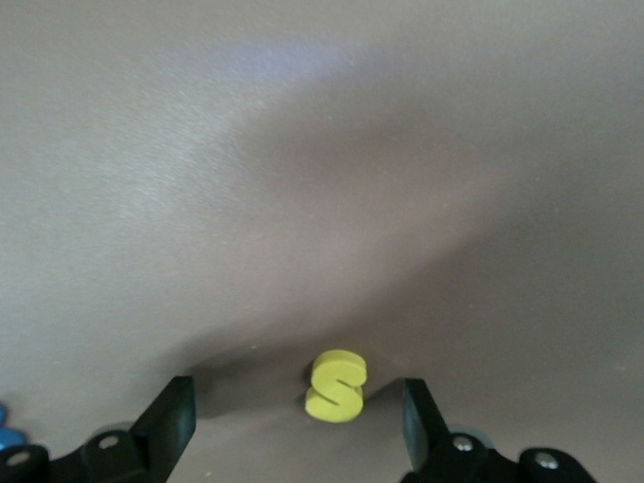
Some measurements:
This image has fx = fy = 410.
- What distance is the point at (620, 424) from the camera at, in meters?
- It's 0.150 m away.
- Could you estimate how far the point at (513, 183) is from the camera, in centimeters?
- 13.2 cm or so.
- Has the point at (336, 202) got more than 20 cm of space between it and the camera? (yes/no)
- no
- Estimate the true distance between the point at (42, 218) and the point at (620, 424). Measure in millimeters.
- Straight line: 222 mm.
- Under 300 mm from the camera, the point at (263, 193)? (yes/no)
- yes
